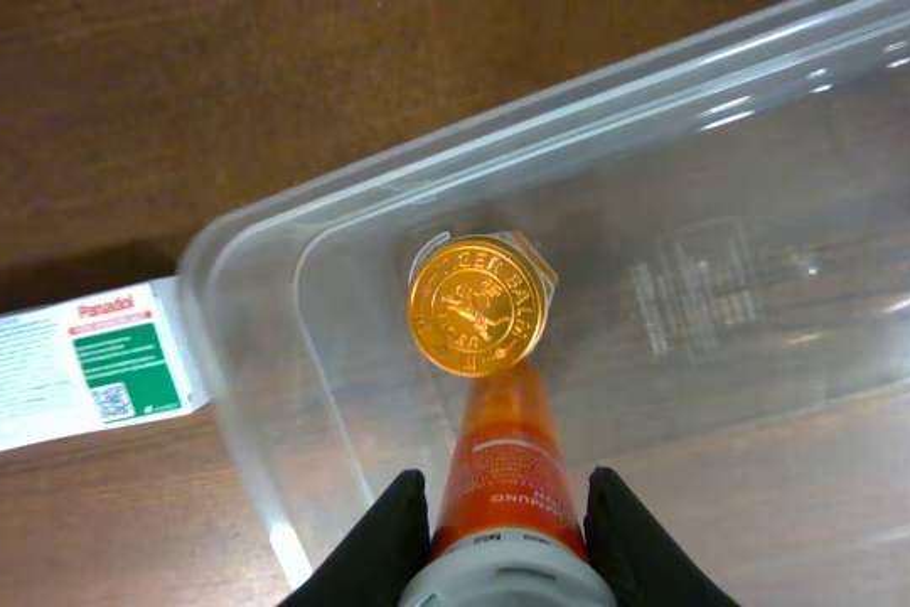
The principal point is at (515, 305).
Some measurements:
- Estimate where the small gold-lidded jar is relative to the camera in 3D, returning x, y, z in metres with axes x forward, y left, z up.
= (0.158, 0.011, 0.000)
